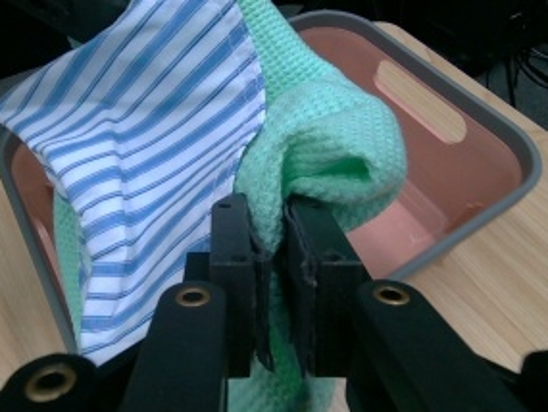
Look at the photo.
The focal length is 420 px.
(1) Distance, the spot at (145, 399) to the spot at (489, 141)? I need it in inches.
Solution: It comes to 11.0 in.
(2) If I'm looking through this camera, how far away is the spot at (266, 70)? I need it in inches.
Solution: 5.4 in from the camera.
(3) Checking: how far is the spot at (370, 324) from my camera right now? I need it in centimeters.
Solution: Maybe 6.6 cm.
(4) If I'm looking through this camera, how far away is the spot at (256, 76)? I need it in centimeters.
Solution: That's 13.2 cm.
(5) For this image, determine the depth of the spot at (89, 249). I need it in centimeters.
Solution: It's about 12.9 cm away.
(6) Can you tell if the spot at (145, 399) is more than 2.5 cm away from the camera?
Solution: yes
